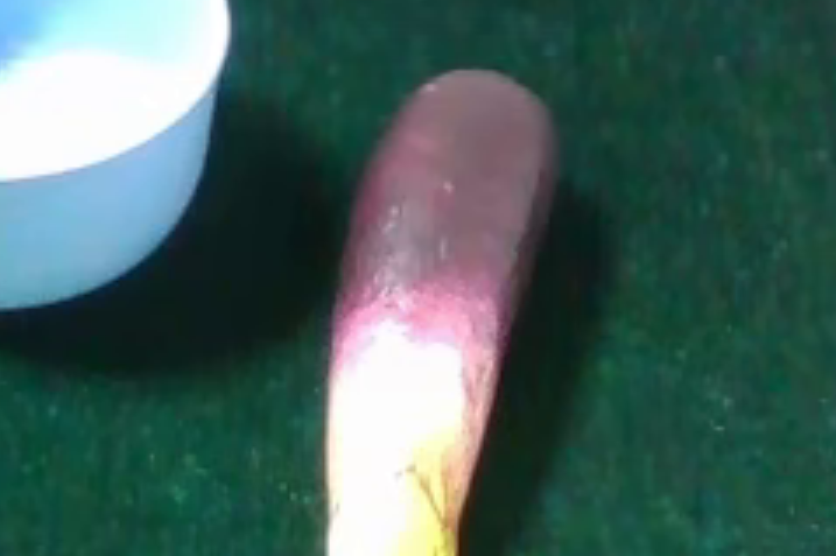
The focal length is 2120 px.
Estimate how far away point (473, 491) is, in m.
0.487
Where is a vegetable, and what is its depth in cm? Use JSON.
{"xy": [428, 354], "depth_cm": 46.9}
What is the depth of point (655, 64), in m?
0.590
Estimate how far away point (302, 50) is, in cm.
58.9
